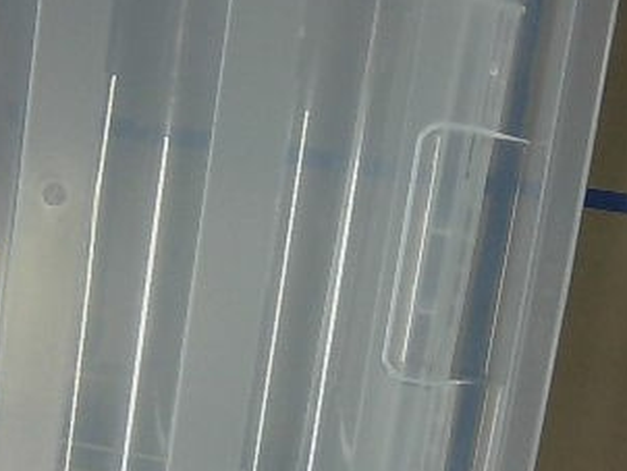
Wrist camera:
1. Measure how far the point at <615, 154> and the point at <576, 270> are from each other. (Unit: m) Return JSON.
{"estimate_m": 0.063}
2. Along the viewing direction, how far away is the point at <615, 154> in m? Return JSON.
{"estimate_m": 0.481}
3. The point at <547, 467>: more than 1 m from the lens or not? Return JSON.
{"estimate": false}
4. How far are the point at <582, 463> and the point at <578, 326> from each other in m? Return JSON.
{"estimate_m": 0.074}
5. Estimate how far from the lens the point at <578, 326> is. (Unit: m) Return JSON.
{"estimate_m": 0.496}
6. What distance separates the point at <576, 270> from the camera in m? Return JSON.
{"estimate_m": 0.492}
